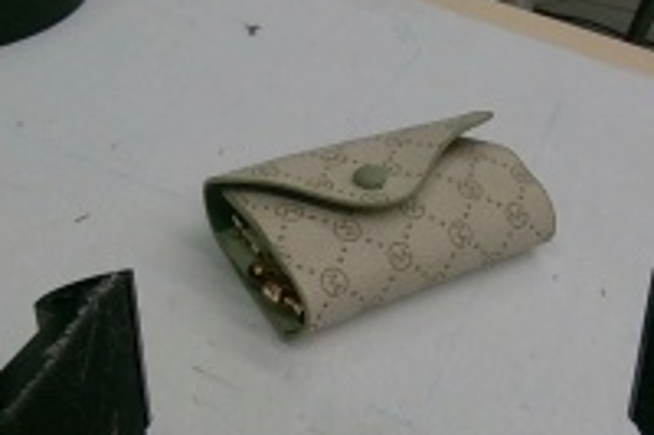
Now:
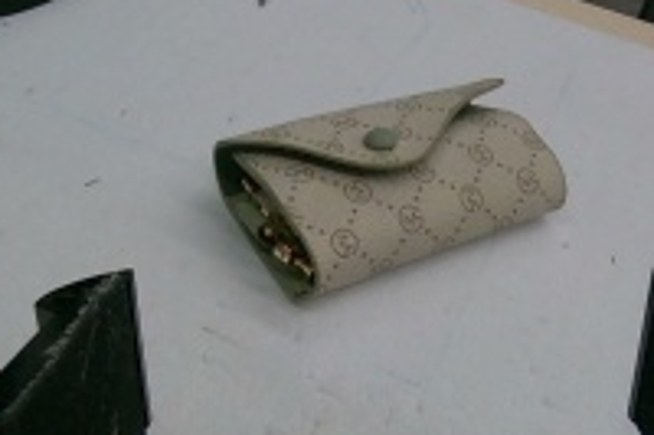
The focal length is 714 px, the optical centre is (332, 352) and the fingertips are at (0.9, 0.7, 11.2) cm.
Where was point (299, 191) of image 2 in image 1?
[288, 230]
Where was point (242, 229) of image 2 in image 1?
[232, 265]
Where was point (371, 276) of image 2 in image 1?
[361, 312]
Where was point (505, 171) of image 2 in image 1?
[494, 206]
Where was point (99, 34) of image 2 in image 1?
[90, 65]
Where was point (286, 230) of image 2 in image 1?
[276, 269]
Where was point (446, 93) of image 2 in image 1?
[435, 126]
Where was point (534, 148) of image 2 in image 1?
[523, 182]
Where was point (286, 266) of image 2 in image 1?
[276, 304]
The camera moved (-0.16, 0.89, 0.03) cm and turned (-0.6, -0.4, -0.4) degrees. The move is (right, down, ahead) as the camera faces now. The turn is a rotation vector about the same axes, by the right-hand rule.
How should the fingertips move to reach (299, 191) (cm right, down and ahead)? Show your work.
Match in image 1: (288, 230)
Lens distortion: small
With the camera's turn undone = (288, 230) rotated by (0.6, 0.4, 0.4) degrees = (294, 222)
Disparity in y = 222 - 191 = 31 px
Pixels from centre = 222 - 352 = -130 px
Depth = (focal length × move down - pixels from centre × move ahead) / disparity = (714 × 0.89 - (-130) × 0.03) / 31 = (635.46 - (-3.9)) / 31 = 639.36 / 31 = 20.6 cm
Right of the camera = (x - centre x) × depth / focal length = (299 - 332) × 20.6 / 714 = -1.0 cm
Down from the camera = (y - centre y) × depth / focal length = (191 - 352) × 20.6 / 714 = -4.6 cm
From the fingertips = (right, down, depth) - fingertips = (-1.0, -4.6, 20.6) - (0.9, 0.7, 11.2) = (-1.9, -5.3, 9.4) cm
If I closed now, would that point be between the fingertips? no
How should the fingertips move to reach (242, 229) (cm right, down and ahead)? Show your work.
Match in image 1: (232, 265)
Lens distortion: small
With the camera's turn undone = (232, 265) rotated by (0.6, 0.4, 0.4) degrees = (238, 257)
Disparity in y = 257 - 229 = 28 px
Pixels from centre = 257 - 352 = -95 px
Depth = (focal length × move down - pixels from centre × move ahead) / disparity = (714 × 0.89 - (-95) × 0.03) / 28 = (635.46 - (-2.85)) / 28 = 638.31 / 28 = 22.8 cm
Right of the camera = (x - centre x) × depth / focal length = (242 - 332) × 22.8 / 714 = -2.9 cm
Down from the camera = (y - centre y) × depth / focal length = (229 - 352) × 22.8 / 714 = -3.9 cm
From the fingertips = (right, down, depth) - fingertips = (-2.9, -3.9, 22.8) - (0.9, 0.7, 11.2) = (-3.8, -4.6, 11.6) cm
If I closed now, would that point be between the fingertips? no
